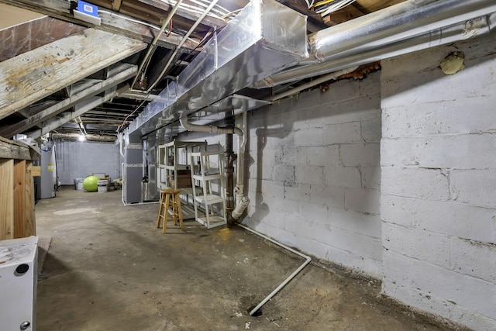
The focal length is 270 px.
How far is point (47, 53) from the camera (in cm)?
177.6
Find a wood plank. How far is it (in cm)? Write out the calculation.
Pixel: (76, 112)
Edge pixels: (29, 136), (136, 69)
Size in pixels = √((136 - 29)² + (136 - 69)²) = 126 px
Actual size ≈ 146.7 cm
Depth = focal length · actual size / size in pixels = 270 · 146.7 / 126 = 314.4 cm
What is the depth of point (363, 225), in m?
2.201
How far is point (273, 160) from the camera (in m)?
3.044
